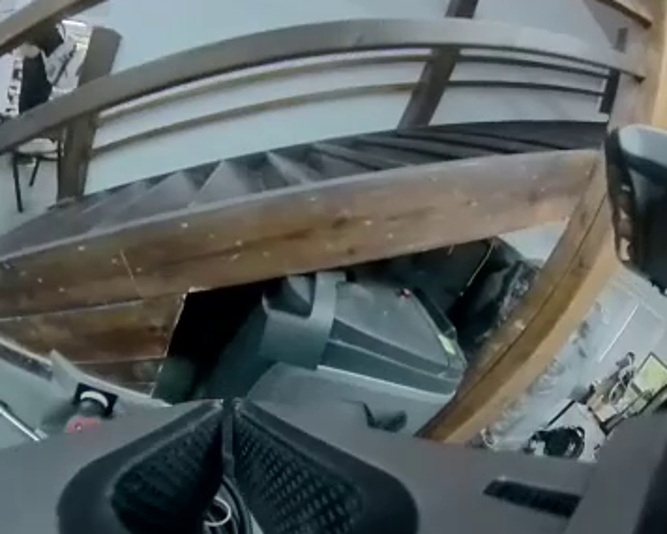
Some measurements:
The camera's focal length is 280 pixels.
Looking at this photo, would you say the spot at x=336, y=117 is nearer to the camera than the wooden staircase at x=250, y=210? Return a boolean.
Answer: False
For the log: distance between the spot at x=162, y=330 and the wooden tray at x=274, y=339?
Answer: No wooden tray visible.
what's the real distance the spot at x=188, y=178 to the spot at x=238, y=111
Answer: ~0.61 metres.
